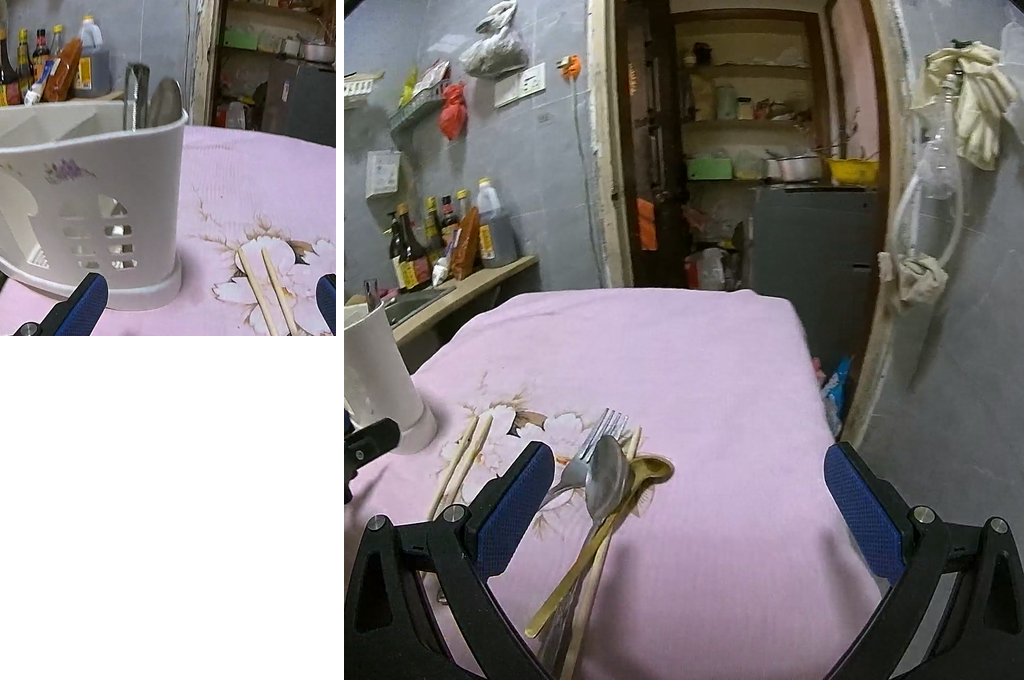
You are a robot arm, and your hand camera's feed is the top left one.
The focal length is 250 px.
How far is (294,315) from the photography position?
0.14m

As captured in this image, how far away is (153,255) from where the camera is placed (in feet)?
0.48

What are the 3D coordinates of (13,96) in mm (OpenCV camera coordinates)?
(-478, -231, 654)

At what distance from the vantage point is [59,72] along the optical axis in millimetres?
650

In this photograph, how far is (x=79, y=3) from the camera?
2.199 feet

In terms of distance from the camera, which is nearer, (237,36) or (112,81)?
(112,81)

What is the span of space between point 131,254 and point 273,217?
0.548ft

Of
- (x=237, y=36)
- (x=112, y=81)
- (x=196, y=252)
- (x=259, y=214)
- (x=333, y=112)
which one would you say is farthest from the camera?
(x=237, y=36)

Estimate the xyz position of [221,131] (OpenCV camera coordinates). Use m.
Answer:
(0.090, -0.063, 0.431)

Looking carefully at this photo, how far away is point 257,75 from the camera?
5.731 feet

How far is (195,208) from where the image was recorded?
0.849 feet

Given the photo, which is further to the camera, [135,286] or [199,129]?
[199,129]

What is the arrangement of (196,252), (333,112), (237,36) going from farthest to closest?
(237,36) > (333,112) > (196,252)

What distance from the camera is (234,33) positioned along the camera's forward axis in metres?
1.60

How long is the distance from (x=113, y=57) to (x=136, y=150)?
2.409ft

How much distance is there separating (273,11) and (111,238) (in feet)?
6.92

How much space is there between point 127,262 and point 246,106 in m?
1.72

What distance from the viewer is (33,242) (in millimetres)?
143

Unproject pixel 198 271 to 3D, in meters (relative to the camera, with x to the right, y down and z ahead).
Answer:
(0.023, 0.083, 0.192)

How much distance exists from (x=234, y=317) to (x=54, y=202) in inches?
5.41

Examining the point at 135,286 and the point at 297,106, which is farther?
the point at 297,106

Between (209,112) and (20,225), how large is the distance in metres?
0.73

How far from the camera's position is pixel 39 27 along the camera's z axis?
2.394 feet
